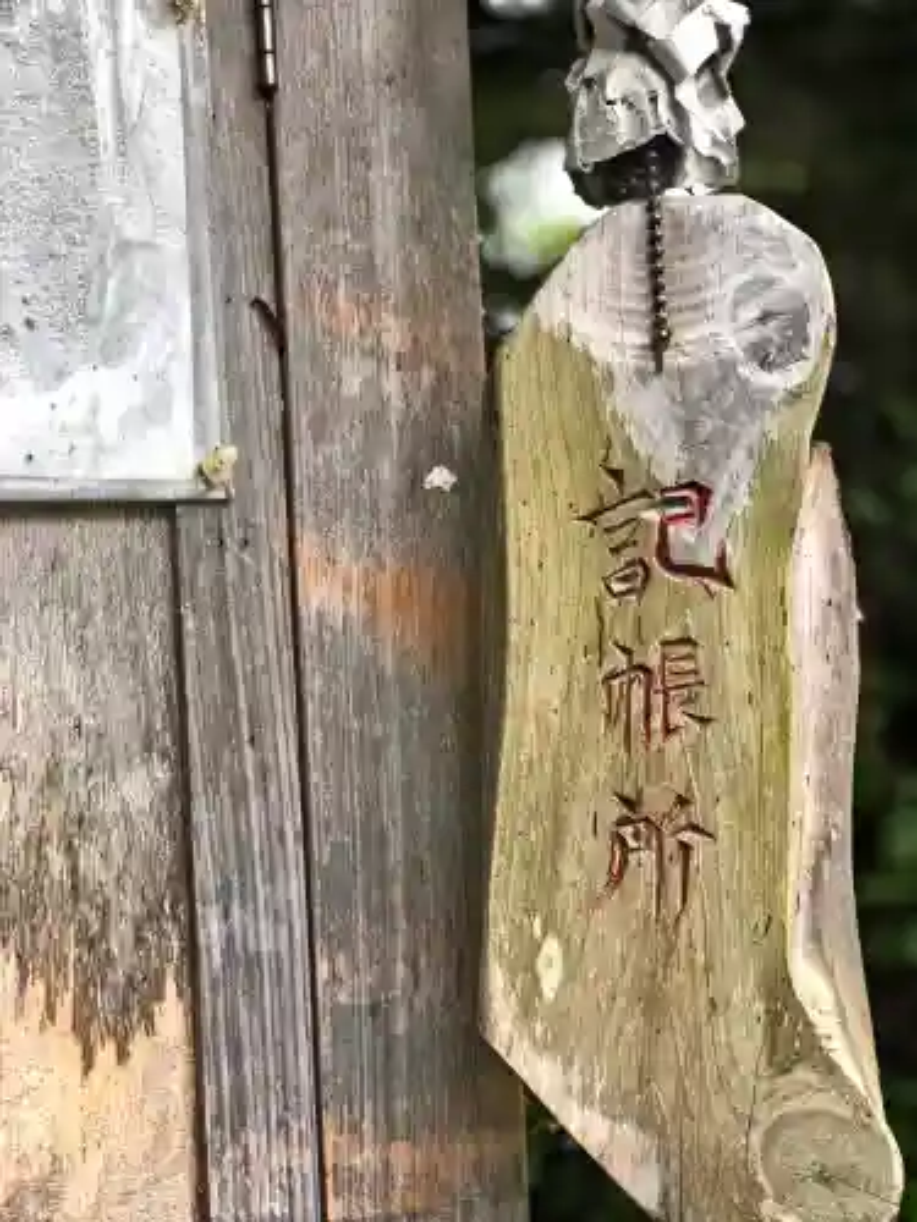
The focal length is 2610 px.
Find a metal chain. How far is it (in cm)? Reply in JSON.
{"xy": [656, 255], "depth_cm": 80.1}
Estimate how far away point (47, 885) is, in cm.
78.6
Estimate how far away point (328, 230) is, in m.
0.840
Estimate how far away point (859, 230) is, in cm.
102.9
